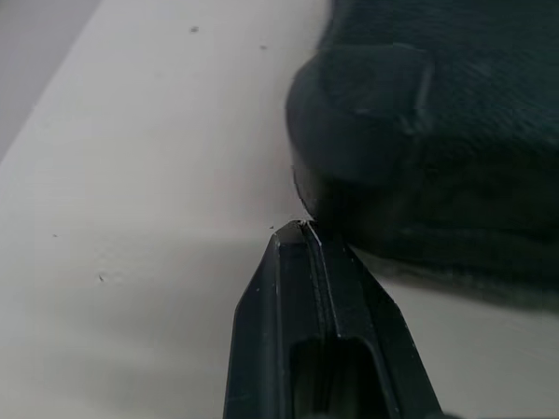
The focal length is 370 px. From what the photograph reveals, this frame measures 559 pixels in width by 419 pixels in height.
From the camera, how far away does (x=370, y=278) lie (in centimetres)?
6.9

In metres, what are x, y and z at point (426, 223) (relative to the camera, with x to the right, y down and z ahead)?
(0.031, 0.003, 0.078)

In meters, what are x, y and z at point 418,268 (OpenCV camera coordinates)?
(0.034, 0.015, 0.091)

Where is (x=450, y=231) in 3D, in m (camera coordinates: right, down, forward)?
(0.037, 0.005, 0.079)

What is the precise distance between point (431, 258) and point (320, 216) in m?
0.028

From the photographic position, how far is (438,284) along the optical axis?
9.2 centimetres

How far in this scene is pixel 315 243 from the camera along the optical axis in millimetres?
77

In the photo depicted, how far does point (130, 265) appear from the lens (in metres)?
0.118

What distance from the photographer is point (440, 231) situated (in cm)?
8.0

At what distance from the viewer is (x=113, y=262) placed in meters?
0.120

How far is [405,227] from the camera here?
0.079m

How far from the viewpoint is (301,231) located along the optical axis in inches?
3.20

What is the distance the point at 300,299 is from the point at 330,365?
1.2cm

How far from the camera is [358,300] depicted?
6.5cm
